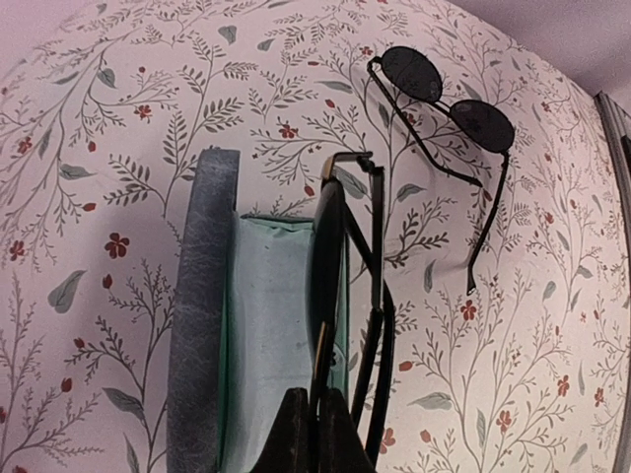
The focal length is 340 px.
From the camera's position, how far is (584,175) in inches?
12.03

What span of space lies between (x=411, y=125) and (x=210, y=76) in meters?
0.170

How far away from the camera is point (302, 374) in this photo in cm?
17.5

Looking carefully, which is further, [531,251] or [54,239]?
[531,251]

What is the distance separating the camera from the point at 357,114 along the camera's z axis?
0.258m

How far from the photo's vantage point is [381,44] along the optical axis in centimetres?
30.4

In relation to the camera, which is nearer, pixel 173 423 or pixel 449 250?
pixel 173 423

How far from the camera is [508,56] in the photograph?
36.5 centimetres

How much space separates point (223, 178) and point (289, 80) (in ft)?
0.564

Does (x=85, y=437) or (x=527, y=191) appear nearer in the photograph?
(x=85, y=437)

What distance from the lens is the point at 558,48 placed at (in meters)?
0.402

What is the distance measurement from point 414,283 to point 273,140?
0.139 m

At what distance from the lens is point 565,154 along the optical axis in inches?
12.22

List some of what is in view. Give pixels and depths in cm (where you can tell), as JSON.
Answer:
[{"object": "light blue cloth", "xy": [270, 315], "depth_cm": 18.0}, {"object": "folded sunglasses", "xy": [330, 266]}, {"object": "open case", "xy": [201, 296], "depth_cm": 10.6}, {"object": "bench", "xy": [118, 118], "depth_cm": 21.7}]

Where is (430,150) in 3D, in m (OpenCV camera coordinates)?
(0.097, -0.067, 0.259)

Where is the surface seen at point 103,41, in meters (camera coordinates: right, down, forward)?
(-0.202, -0.183, 0.245)

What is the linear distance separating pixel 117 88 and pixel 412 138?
9.76 inches

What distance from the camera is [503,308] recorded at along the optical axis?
0.718 ft
